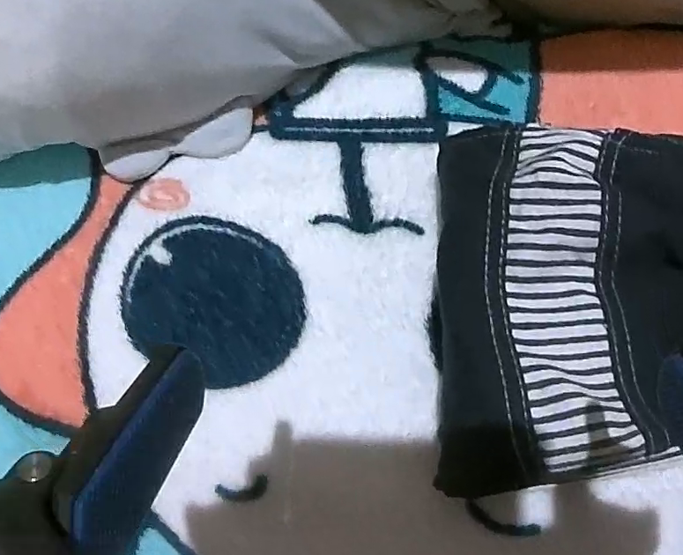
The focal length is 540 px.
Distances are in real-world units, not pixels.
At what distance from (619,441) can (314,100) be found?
238mm

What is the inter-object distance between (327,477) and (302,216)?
127mm

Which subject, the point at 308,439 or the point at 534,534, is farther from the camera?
the point at 308,439

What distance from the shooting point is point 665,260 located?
177 millimetres

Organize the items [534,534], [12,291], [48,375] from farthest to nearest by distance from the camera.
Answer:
[12,291], [48,375], [534,534]

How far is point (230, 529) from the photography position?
0.215 metres

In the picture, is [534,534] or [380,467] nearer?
[534,534]

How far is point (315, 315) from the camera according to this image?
0.820ft

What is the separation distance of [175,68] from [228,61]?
28mm

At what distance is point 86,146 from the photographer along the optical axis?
0.306 metres

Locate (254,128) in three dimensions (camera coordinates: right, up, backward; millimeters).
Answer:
(-52, 84, -301)

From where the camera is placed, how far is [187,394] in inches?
4.45

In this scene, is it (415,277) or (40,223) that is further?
(40,223)

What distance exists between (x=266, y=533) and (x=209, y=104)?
0.217 meters

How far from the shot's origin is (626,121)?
25.1 cm

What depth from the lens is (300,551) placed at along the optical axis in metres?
0.206

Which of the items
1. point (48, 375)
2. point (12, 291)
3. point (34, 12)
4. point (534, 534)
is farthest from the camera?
point (12, 291)

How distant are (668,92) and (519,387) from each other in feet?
0.672

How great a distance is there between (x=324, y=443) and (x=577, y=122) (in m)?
0.204

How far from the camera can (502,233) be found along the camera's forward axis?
0.193 metres

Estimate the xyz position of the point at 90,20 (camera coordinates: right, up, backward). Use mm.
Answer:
(-124, 114, -216)

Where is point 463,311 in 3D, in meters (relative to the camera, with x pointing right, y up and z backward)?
(0.042, -0.012, -0.186)

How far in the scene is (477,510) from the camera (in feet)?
0.651
